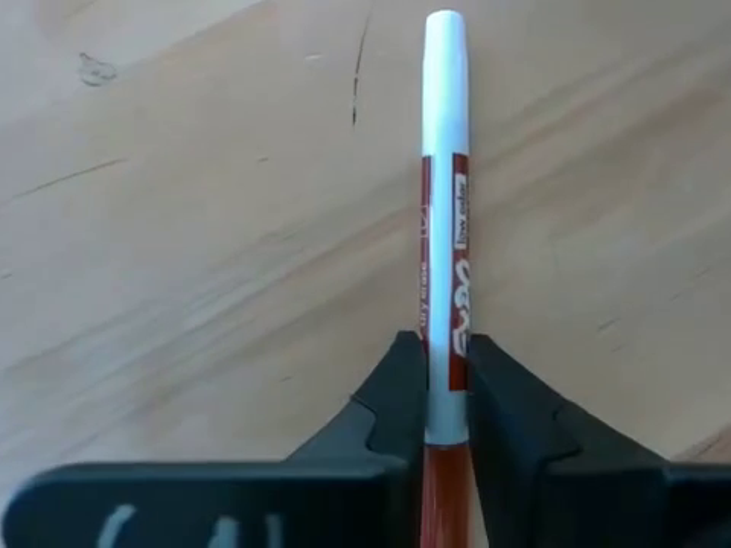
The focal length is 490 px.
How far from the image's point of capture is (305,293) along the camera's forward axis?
8.6 cm

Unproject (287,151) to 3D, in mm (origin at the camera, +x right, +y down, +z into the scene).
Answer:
(-13, -21, 84)

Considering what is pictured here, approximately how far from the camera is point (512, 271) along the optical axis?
82 mm

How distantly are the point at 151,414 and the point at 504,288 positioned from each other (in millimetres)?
66

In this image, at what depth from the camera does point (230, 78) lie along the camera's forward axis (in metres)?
0.084

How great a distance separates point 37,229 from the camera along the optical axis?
88 mm

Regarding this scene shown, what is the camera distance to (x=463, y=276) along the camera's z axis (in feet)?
0.268

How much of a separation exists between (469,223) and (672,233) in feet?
0.119

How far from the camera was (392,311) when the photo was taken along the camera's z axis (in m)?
0.084

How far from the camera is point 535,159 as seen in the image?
0.261ft

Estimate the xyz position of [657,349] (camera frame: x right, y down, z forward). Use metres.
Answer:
(0.052, 0.014, 0.084)

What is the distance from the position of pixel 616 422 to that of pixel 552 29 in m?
0.069

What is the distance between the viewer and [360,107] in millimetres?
82

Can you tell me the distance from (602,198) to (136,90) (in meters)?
0.080
